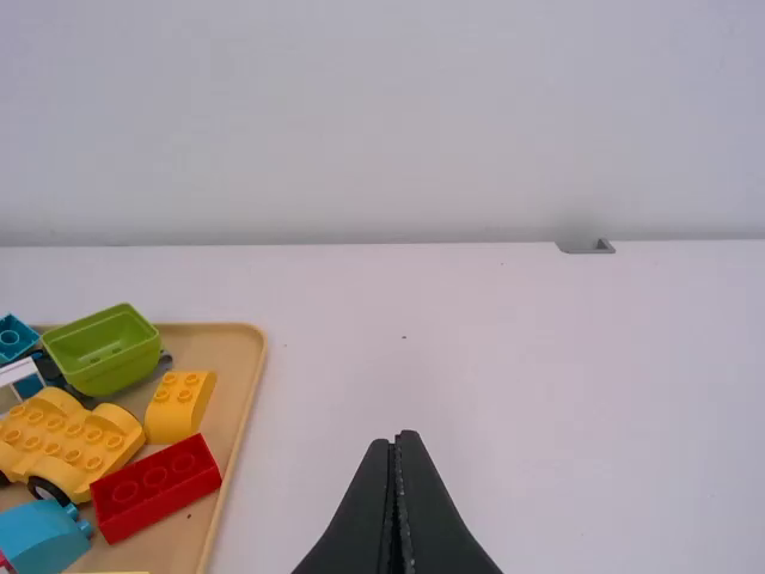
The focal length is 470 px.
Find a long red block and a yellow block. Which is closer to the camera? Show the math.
Long red block: at (155, 484), depth ≈ 26.7 cm
Yellow block: at (175, 409), depth ≈ 31.8 cm
Comparison: 26.7 < 31.8
Closer to the camera: long red block
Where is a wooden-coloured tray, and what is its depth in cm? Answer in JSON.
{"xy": [234, 371], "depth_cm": 37.9}
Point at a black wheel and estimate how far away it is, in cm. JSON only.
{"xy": [48, 490], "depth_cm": 26.3}
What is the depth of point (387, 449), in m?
0.084
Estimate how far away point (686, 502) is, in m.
0.287
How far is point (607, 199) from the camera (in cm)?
57.9
